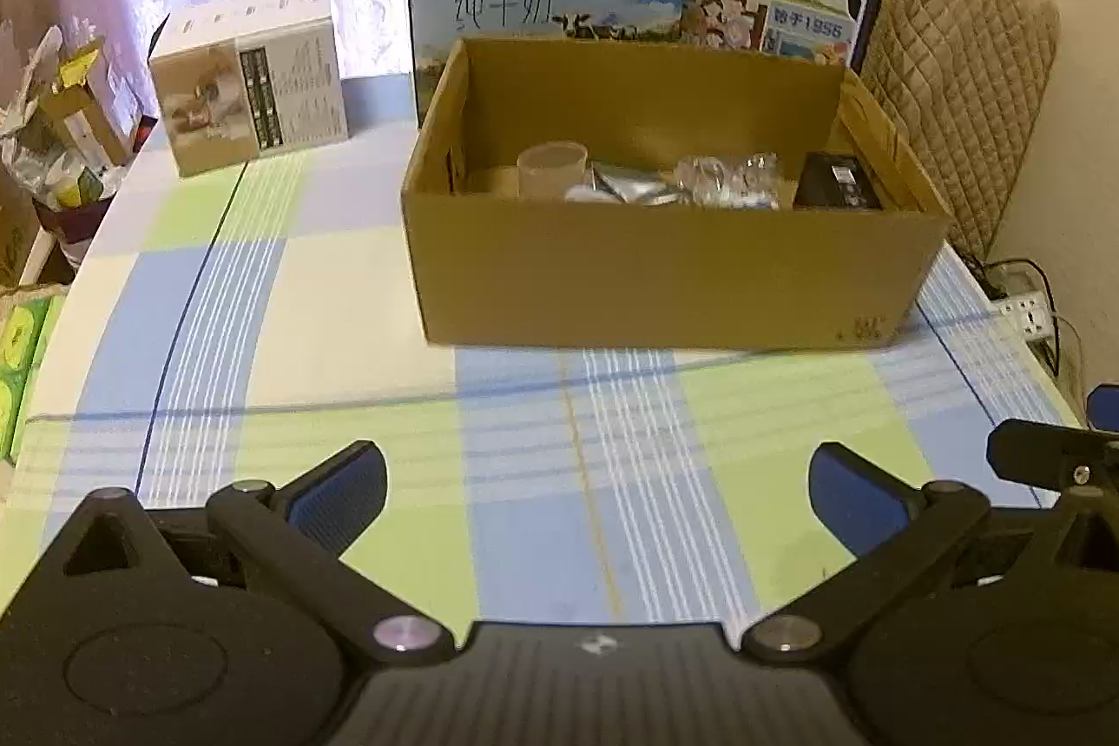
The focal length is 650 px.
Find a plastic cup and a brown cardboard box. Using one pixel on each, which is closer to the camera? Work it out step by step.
Plastic cup: at (551, 168), depth ≈ 48.3 cm
Brown cardboard box: at (503, 269), depth ≈ 37.2 cm
Compare the depths: 37.2 < 48.3
Answer: brown cardboard box
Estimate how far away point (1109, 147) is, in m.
0.719
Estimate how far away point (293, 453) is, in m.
0.353
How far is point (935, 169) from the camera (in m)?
0.873
